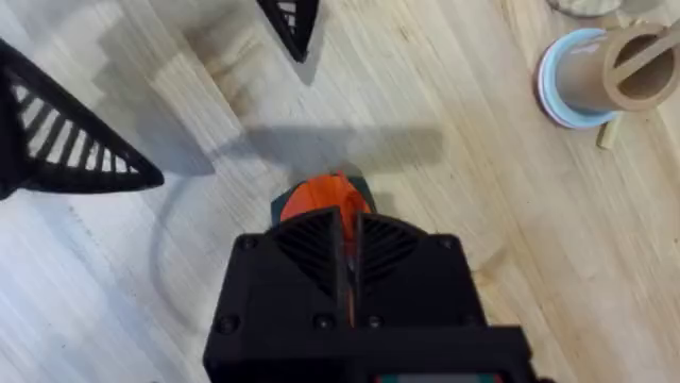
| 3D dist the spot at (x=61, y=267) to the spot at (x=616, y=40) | 0.426m |
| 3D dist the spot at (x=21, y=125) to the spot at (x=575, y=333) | 0.427m |
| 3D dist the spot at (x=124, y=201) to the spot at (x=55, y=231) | 0.053m |
